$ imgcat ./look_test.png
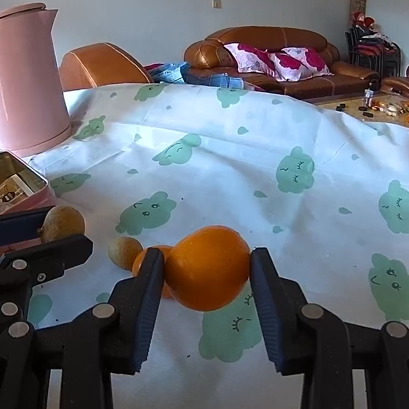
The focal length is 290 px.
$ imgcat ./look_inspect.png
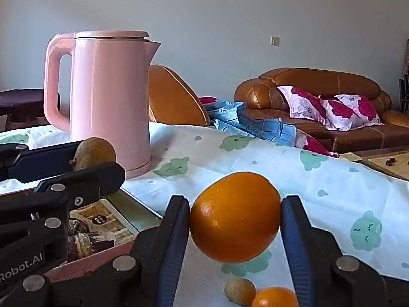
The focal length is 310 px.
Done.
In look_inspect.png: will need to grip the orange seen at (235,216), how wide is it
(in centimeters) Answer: 3.9
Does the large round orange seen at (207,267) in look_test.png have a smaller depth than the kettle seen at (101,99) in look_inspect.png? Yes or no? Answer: yes
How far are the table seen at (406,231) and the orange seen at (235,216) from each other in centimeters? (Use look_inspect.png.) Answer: 33.3
